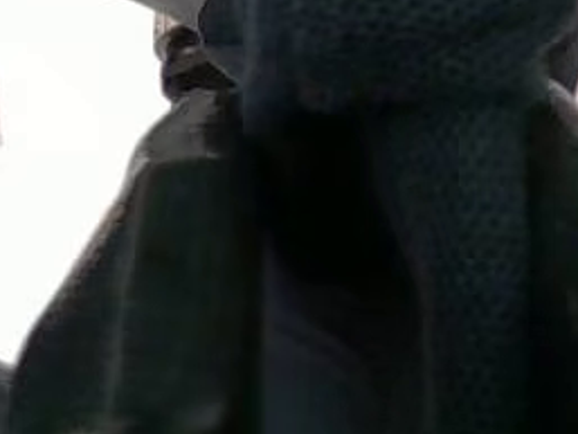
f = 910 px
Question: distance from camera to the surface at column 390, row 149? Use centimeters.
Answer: 6.8 centimeters.

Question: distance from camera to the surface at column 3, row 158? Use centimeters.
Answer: 99.1 centimeters.

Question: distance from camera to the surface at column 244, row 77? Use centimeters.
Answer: 7.4 centimeters.

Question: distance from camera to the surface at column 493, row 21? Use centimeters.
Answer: 6.3 centimeters.

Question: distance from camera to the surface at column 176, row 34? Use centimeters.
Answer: 45.5 centimeters.

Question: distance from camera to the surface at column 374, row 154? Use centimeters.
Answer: 6.9 centimeters.

